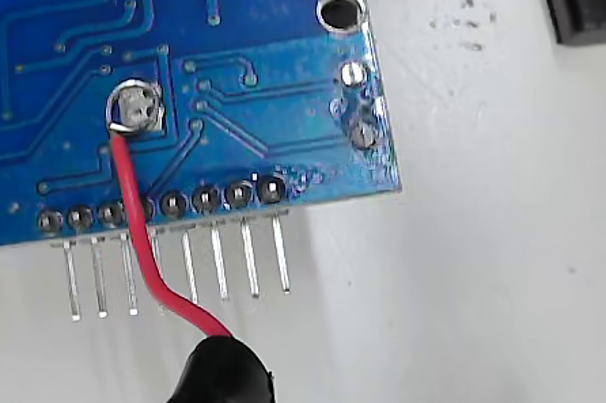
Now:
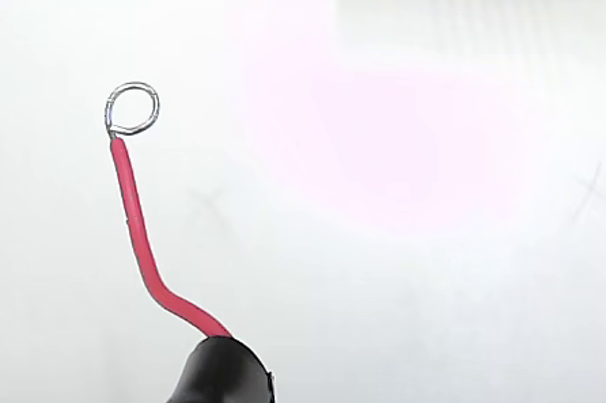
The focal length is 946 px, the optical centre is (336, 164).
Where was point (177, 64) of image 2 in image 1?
out of view
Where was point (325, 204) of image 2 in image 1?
out of view
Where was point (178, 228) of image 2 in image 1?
out of view
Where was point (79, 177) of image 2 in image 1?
out of view
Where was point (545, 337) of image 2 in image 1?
out of view
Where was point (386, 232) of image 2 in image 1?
out of view
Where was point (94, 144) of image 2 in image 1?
out of view
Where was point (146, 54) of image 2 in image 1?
out of view
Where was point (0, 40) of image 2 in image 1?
out of view
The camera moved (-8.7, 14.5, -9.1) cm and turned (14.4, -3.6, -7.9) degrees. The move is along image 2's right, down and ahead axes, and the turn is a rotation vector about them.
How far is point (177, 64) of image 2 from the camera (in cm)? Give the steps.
Match in image 1: out of view, so can't triangulate
Estimated depth ≈ 28.3 cm
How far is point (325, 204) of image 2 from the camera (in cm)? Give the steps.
Match in image 1: out of view, so can't triangulate
Estimated depth ≈ 26.3 cm
